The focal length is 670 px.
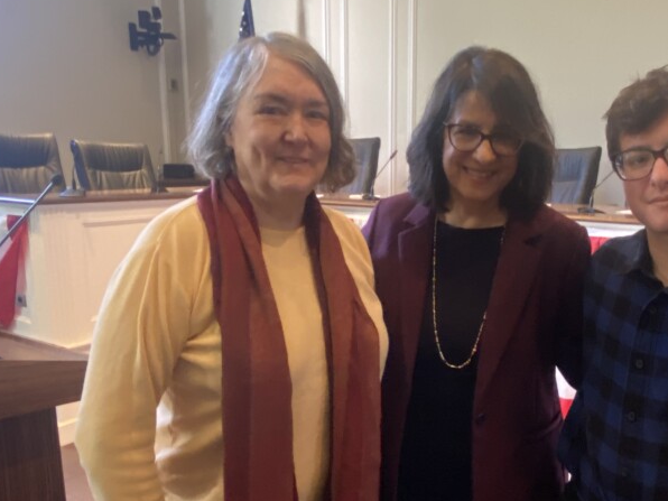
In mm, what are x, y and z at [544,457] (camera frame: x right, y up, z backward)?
(335, -331, -1014)

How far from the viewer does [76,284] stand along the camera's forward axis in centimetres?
335

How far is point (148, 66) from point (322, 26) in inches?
73.7

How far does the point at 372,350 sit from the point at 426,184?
307 millimetres

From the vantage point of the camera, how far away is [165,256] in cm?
86

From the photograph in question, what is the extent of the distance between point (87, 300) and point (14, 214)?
50 centimetres

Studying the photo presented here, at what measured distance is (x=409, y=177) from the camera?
117 centimetres

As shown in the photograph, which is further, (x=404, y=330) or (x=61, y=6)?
(x=61, y=6)

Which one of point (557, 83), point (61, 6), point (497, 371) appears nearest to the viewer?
point (497, 371)

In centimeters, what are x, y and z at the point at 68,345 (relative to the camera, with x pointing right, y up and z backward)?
(-121, -45, -325)

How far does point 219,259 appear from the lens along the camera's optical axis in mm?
884

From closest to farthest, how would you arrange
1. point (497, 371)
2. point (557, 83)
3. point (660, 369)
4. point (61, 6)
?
point (660, 369)
point (497, 371)
point (557, 83)
point (61, 6)

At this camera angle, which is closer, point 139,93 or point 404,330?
point 404,330

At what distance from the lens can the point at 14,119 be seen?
5924 mm

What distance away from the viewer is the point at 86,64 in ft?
20.8

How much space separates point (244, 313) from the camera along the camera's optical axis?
0.87 metres

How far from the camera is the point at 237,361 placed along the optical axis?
0.85m

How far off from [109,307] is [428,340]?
0.47 meters

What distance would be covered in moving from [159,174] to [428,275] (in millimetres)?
5888

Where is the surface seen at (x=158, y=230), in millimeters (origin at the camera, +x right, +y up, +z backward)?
(-218, 23, -884)

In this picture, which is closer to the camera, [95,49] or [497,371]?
[497,371]

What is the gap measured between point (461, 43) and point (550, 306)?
4.59 m

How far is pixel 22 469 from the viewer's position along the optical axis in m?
0.97
